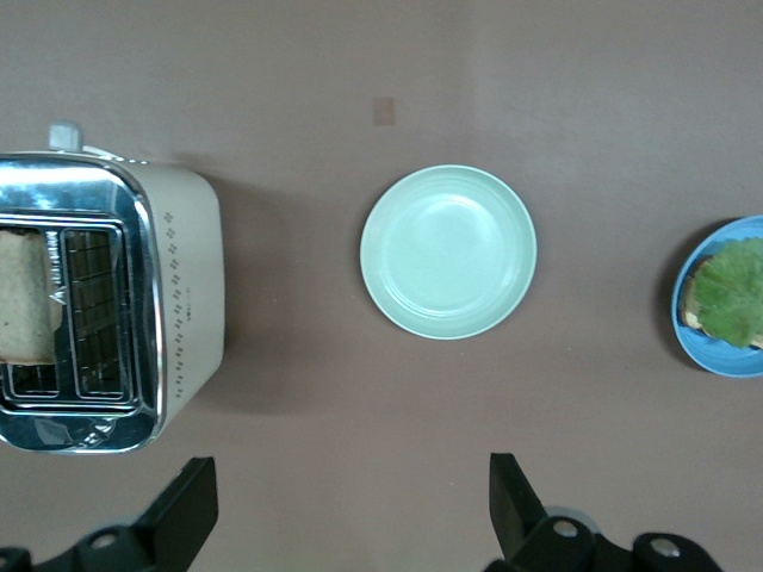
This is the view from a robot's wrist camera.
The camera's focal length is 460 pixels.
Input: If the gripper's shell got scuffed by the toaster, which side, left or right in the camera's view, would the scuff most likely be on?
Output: Left.
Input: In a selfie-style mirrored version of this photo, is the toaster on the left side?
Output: No.
